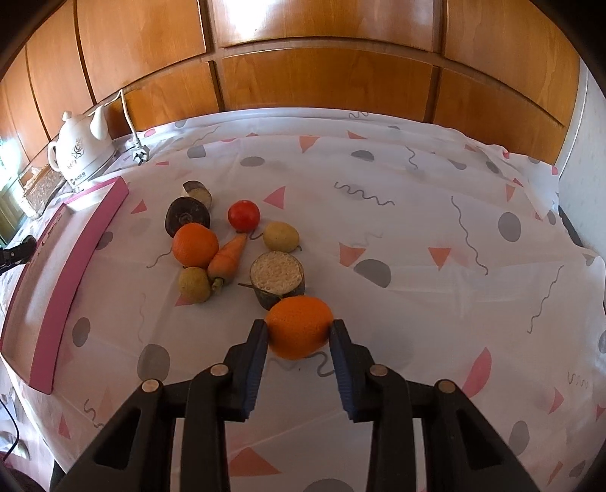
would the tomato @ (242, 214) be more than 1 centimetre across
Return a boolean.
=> true
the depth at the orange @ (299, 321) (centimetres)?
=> 11.6 centimetres.
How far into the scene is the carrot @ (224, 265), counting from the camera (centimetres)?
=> 16.3 centimetres from the camera.
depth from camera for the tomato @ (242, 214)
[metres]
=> Roughly 0.195 metres from the viewpoint.
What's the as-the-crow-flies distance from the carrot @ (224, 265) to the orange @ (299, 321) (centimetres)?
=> About 7.7 centimetres, straight-line.
